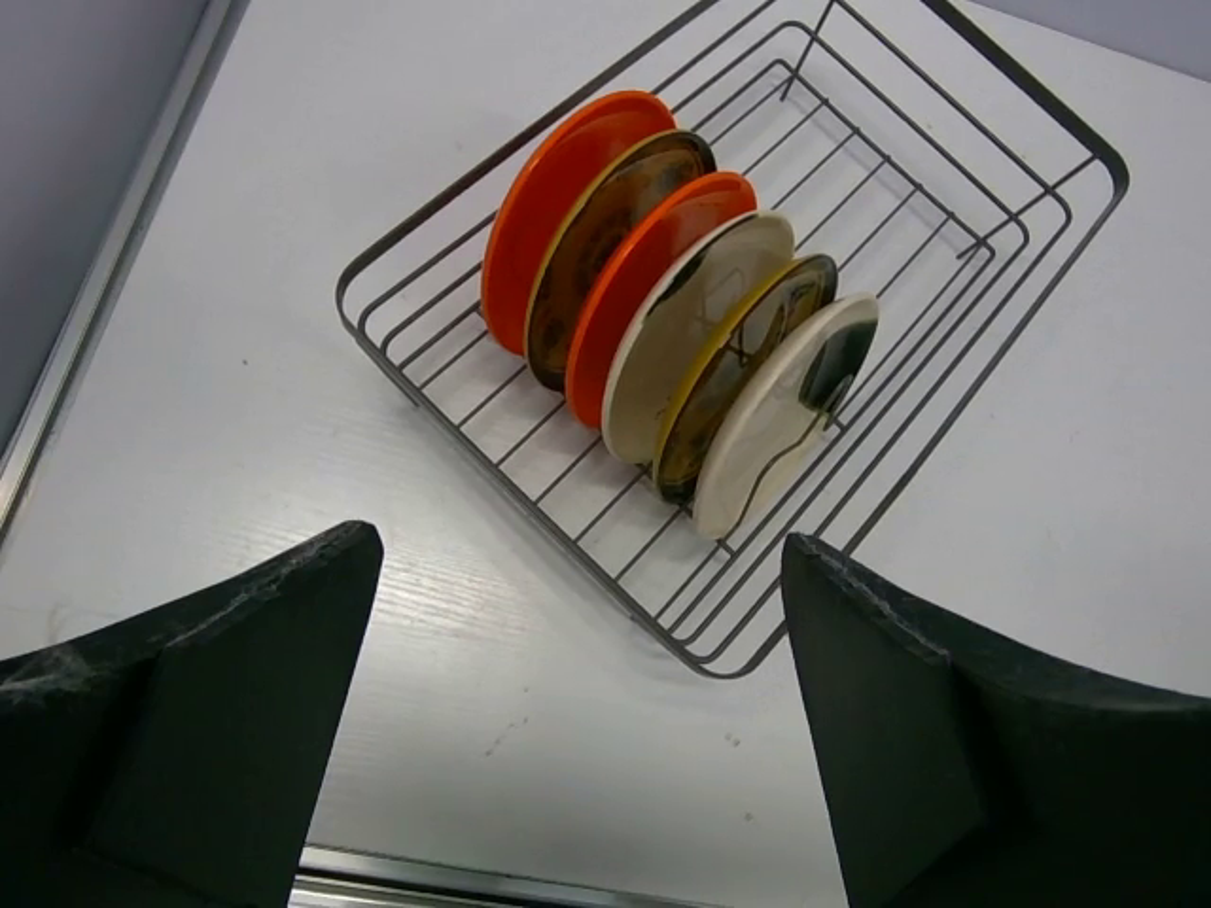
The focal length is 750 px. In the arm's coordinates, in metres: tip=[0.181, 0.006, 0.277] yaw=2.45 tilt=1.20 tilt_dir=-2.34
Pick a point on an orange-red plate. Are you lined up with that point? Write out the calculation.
Orange-red plate: pixel (553, 205)
Spot straight below the gripper: (488, 631)
Error right in the picture ≈ 0.013 m
Error up in the picture ≈ 0.181 m
Picture right, in the arm's axes = (cos(yaw), sin(yaw)) = (cos(2.45), sin(2.45)) = (-0.770, 0.638)
Picture up, in the arm's axes = (-sin(yaw), cos(yaw)) = (-0.638, -0.770)
Move = error right · picture right + error up · picture up = 0.013 · (-0.770, 0.638) + 0.181 · (-0.638, -0.770) = (-0.125, -0.131) m
Goal = tip + move = (0.181, 0.006) + (-0.125, -0.131) = (0.056, -0.125) m
Distance to move = √((-0.125)² + (-0.131)²) = 0.181 m
Lined up (within 0.02 m)? 0.181 ≥ 0.02, so no
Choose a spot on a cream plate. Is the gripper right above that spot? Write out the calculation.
Cream plate: pixel (782, 413)
Spot straight below the gripper: (488, 631)
Error right in the picture ≈ 0.128 m
Error up in the picture ≈ 0.097 m
Picture right, in the arm's axes = (cos(yaw), sin(yaw)) = (cos(2.45), sin(2.45)) = (-0.770, 0.638)
Picture up, in the arm's axes = (-sin(yaw), cos(yaw)) = (-0.638, -0.770)
Move = error right · picture right + error up · picture up = 0.128 · (-0.770, 0.638) + 0.097 · (-0.638, -0.770) = (-0.160, 0.007) m
Goal = tip + move = (0.181, 0.006) + (-0.160, 0.007) = (0.021, 0.013) m
Distance to move = √((-0.160)² + 0.007²) = 0.160 m
Lined up (within 0.02 m)? 0.160 ≥ 0.02, so no
